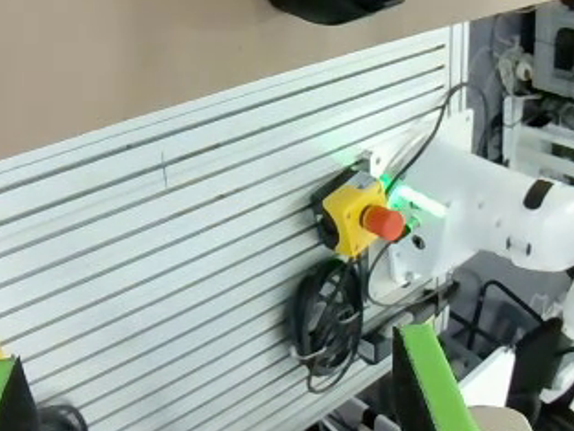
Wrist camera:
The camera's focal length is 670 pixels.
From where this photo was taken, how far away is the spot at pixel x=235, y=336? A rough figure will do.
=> 82 centimeters
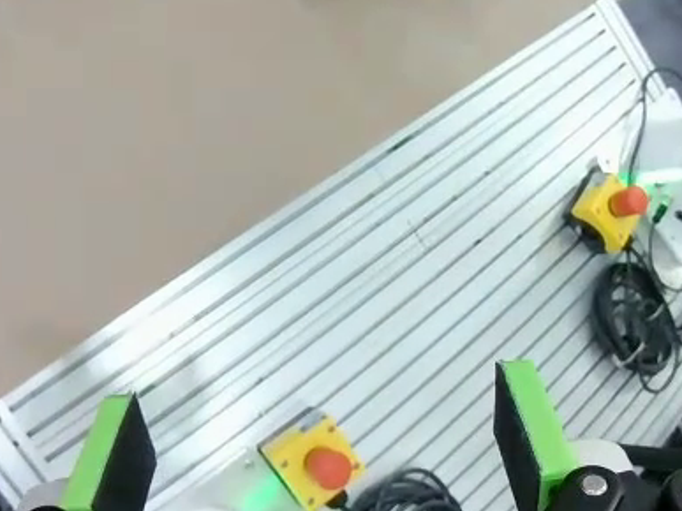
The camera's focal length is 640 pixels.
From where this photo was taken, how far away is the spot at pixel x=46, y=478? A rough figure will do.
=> 57 centimeters
